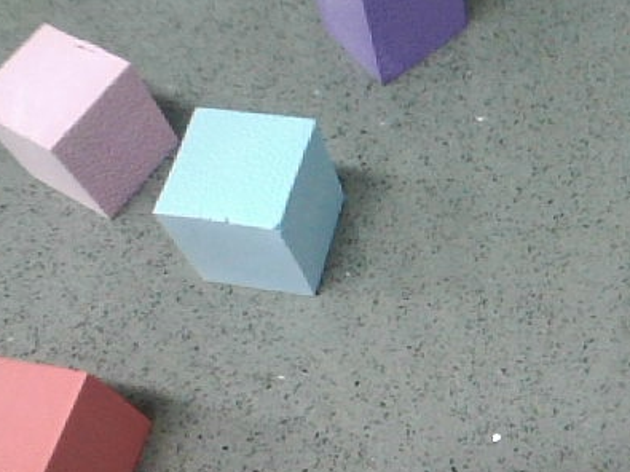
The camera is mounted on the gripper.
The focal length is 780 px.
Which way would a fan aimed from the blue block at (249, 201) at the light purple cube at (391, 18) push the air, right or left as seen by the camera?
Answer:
right
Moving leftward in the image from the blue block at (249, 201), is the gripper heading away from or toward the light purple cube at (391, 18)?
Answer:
away from
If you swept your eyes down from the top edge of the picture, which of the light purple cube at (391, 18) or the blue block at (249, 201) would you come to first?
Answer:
the light purple cube
